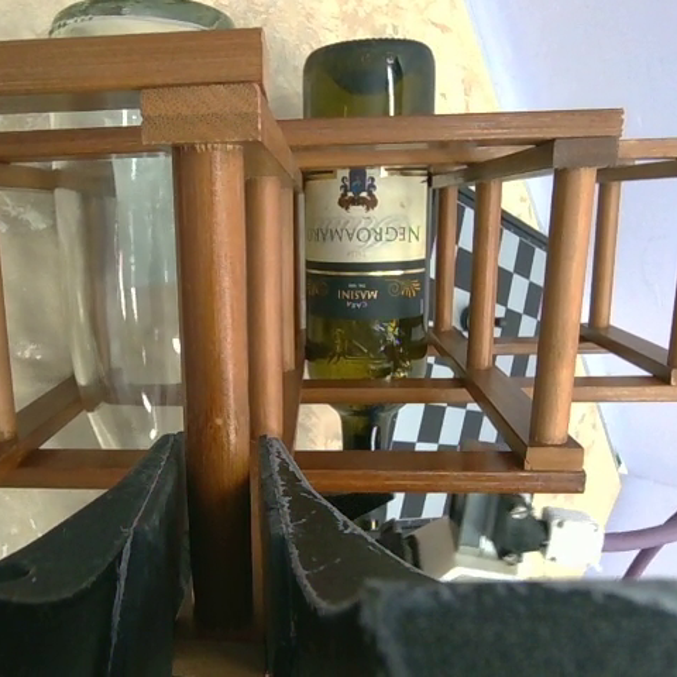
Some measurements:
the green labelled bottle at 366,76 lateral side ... Right
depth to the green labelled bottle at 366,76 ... 31 cm
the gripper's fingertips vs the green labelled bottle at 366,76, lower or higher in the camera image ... Lower
